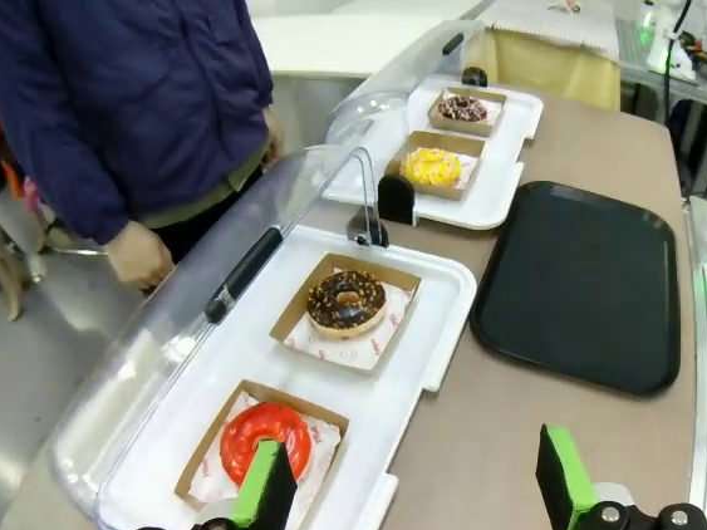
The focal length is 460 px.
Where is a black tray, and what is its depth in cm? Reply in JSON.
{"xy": [578, 294], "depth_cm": 54.3}
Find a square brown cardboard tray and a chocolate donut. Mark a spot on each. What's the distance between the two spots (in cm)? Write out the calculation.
Square brown cardboard tray: pixel (266, 394), depth ≈ 45.9 cm
Chocolate donut: pixel (347, 304), depth ≈ 52.2 cm
Offset in the image plane ≈ 12.4 cm
Depth offset = 52.2 − 45.9 = 6.3 cm
Straight-line distance = √(offset in the image plane² + depth offset²) = √(12.4² + 6.3²) = 13.9 cm
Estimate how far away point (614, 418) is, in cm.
43.3
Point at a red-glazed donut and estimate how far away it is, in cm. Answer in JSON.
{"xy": [269, 420], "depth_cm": 42.6}
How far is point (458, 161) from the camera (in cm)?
73.2
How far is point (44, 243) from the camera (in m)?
2.17
